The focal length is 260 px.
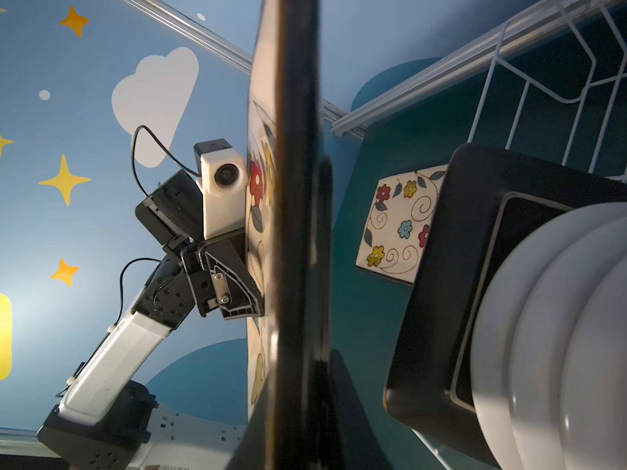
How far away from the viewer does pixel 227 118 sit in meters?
0.717

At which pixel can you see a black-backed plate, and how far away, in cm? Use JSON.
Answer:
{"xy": [447, 285], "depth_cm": 19.1}

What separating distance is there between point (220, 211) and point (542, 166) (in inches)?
9.99

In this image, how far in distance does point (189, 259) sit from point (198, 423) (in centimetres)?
34.3

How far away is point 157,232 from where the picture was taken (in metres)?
0.280

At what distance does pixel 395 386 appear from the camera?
199 mm

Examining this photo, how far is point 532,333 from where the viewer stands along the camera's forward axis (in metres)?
0.156

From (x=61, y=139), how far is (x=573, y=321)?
2.949 feet

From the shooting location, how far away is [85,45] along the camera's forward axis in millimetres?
575

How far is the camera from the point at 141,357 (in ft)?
1.151

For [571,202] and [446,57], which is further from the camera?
[446,57]

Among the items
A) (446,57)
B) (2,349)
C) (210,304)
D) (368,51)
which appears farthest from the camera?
(2,349)

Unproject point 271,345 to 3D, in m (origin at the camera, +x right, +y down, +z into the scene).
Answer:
(-0.010, 0.023, 0.062)

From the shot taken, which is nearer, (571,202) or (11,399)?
(571,202)

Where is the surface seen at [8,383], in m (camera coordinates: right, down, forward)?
(-0.733, 0.332, 0.619)

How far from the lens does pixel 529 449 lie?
0.515 ft

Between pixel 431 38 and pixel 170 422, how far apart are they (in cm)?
74.8

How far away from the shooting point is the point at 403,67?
53.9 cm
